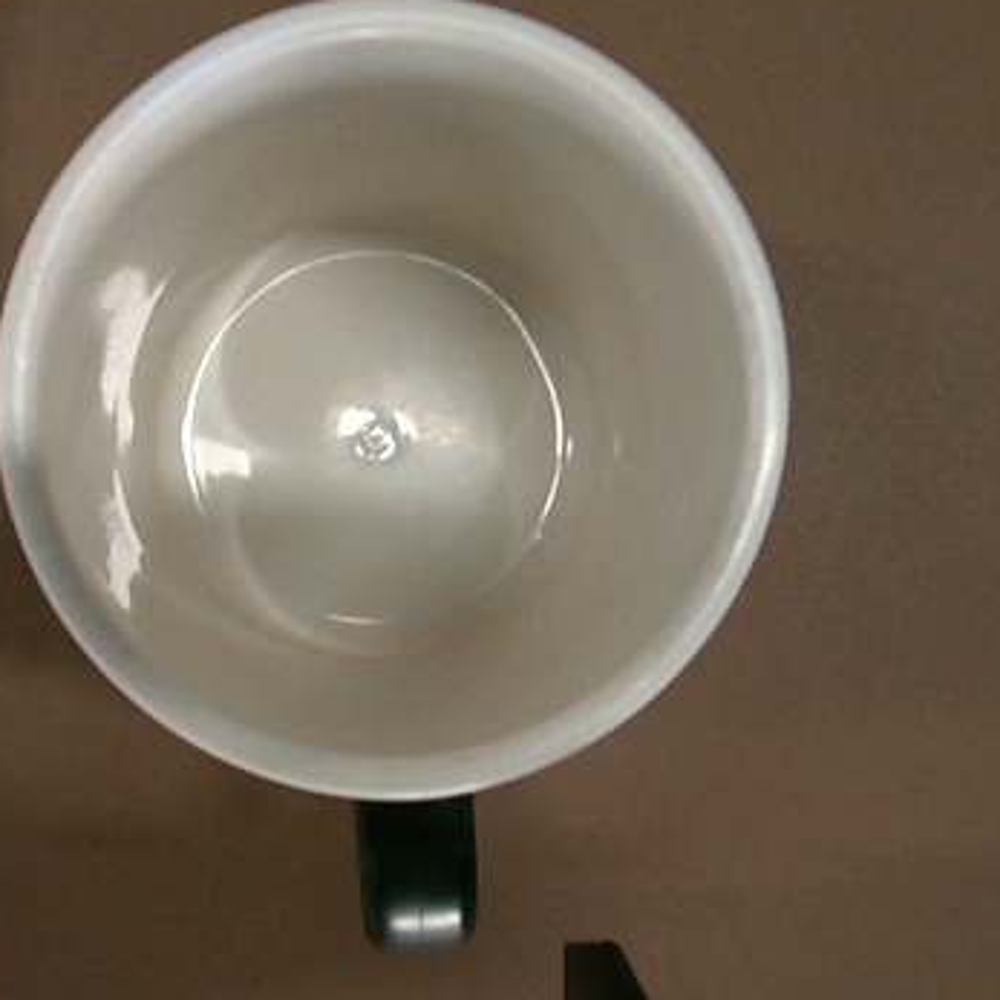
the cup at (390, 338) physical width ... 10.3 cm
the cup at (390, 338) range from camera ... 19.5 cm
